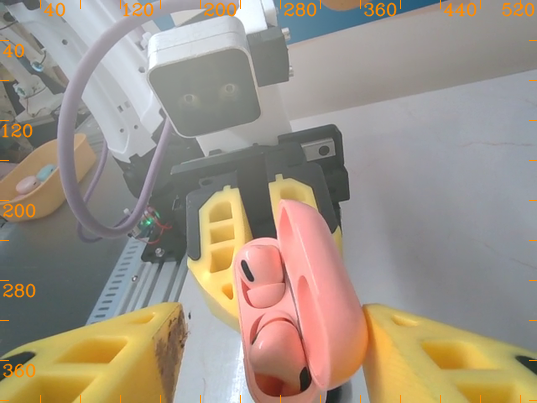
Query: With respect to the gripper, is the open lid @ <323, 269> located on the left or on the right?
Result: Right
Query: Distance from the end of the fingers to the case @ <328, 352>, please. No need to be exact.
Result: Roughly 0.02 m
